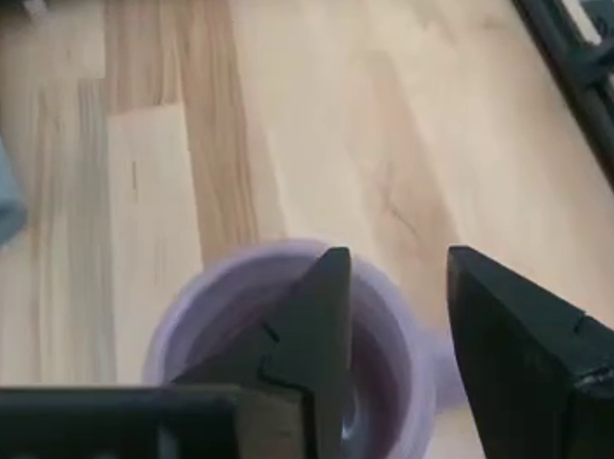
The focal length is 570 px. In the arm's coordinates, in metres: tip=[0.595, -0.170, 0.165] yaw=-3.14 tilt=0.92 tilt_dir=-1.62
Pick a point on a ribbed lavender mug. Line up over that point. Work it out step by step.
Ribbed lavender mug: pixel (406, 385)
Going straight down, the gripper lands at: (342, 412)
Error right in the image ≈ 0.014 m
Error up in the image ≈ -0.006 m, after correcting for the viewing angle (in raw pixels, the point is above the landing spot)
Image right, in the arm's axes = (cos(yaw), sin(yaw)) = (cos(-3.14), sin(-3.14)) = (-1.000, -0.002)
Image up, in the arm's axes = (-sin(yaw), cos(yaw)) = (0.002, -1.000)
Move = error right · image right + error up · image up = 0.014 · (-1.000, -0.002) + (-0.006) · (0.002, -1.000) = (-0.014, 0.006) m
Goal = tip + move = (0.595, -0.170) + (-0.014, 0.006) = (0.581, -0.164) m
Distance to move = √((-0.014)² + 0.006²) = 0.015 m
Lined up before moving (within 0.02 m)? 0.015 < 0.02, so yes
